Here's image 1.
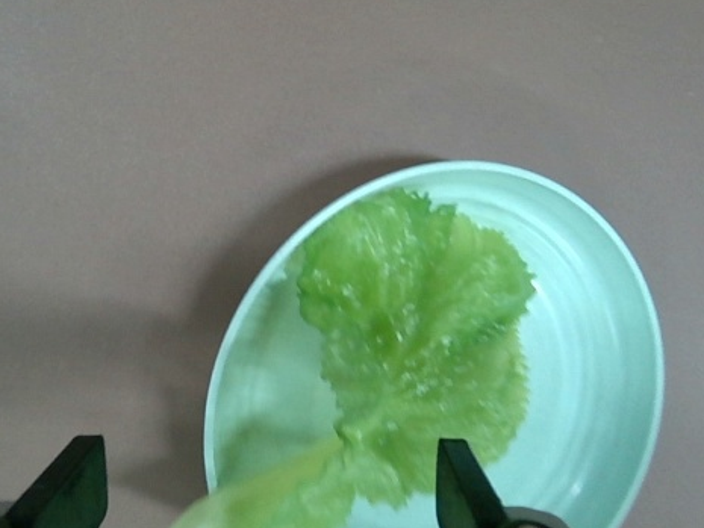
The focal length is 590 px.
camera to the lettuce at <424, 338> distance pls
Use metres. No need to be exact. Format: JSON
{"answer_m": 0.24}
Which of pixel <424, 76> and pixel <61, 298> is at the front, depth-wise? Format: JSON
{"answer": "pixel <61, 298>"}
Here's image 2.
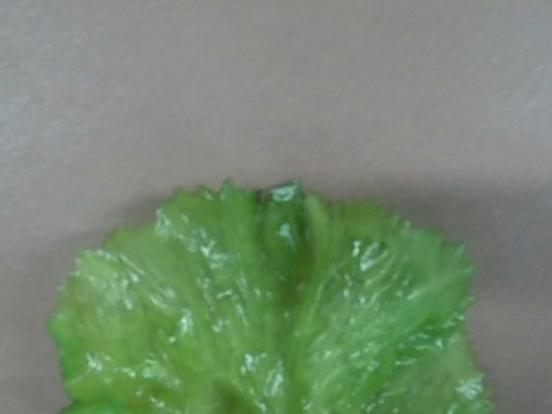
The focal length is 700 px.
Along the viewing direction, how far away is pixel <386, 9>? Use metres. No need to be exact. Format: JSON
{"answer_m": 0.18}
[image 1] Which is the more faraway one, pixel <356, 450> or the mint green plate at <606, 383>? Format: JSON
{"answer": "mint green plate at <606, 383>"}
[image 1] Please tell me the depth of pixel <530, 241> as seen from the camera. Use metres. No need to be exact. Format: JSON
{"answer_m": 0.25}
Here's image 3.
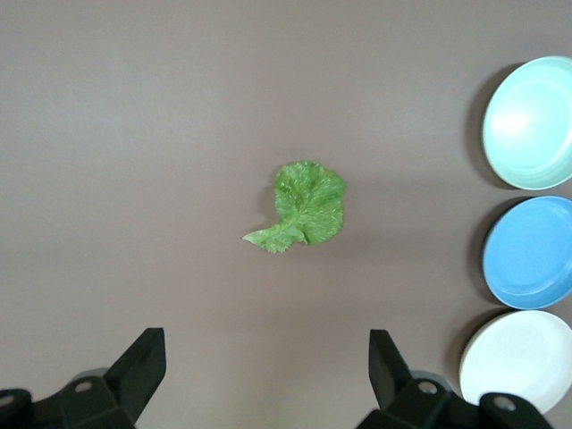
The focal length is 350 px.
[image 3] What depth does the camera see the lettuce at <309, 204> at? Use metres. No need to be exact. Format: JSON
{"answer_m": 0.53}
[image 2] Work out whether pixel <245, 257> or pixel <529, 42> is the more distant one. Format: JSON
{"answer": "pixel <529, 42>"}
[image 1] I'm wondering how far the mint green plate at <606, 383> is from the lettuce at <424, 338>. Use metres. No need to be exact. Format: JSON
{"answer_m": 0.09}
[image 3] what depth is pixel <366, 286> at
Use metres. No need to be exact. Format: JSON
{"answer_m": 0.57}
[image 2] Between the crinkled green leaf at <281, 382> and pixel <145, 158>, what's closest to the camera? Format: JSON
{"answer": "crinkled green leaf at <281, 382>"}
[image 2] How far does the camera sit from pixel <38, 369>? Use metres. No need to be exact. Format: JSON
{"answer_m": 0.18}
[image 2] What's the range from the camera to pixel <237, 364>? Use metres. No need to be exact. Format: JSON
{"answer_m": 0.15}
